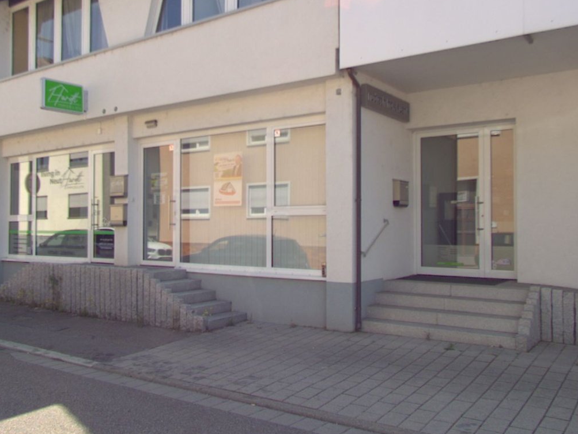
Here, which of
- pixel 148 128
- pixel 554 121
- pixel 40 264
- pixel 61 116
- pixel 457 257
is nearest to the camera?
pixel 554 121

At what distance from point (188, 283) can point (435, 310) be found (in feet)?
12.8

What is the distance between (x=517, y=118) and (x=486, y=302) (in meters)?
2.72

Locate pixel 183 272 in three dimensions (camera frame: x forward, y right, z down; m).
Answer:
(9.75, -1.82, 0.92)

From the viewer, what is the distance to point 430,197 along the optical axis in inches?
410

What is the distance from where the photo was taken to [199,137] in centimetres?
974

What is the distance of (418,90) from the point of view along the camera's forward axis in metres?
9.45

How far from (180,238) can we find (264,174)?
190cm

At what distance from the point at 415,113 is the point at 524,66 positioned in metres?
1.81

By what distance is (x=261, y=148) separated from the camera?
9447 mm

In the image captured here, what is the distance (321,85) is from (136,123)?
12.6 feet

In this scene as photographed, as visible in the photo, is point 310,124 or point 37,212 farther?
point 37,212

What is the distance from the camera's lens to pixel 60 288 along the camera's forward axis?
983cm

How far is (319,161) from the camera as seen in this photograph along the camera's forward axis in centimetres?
881

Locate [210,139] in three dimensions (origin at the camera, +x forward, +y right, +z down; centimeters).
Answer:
(1006, -139, -132)

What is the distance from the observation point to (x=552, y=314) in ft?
24.9

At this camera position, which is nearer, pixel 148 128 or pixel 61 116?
pixel 148 128

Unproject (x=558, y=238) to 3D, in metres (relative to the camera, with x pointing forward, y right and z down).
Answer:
(8.49, 3.70, 0.29)

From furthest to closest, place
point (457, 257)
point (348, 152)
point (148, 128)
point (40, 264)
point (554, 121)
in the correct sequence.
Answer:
point (40, 264), point (148, 128), point (457, 257), point (554, 121), point (348, 152)

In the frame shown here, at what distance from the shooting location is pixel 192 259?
1019 centimetres

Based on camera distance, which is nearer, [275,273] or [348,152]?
[348,152]

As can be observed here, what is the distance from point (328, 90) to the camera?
8.20 m

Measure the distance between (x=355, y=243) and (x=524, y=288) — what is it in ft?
8.21
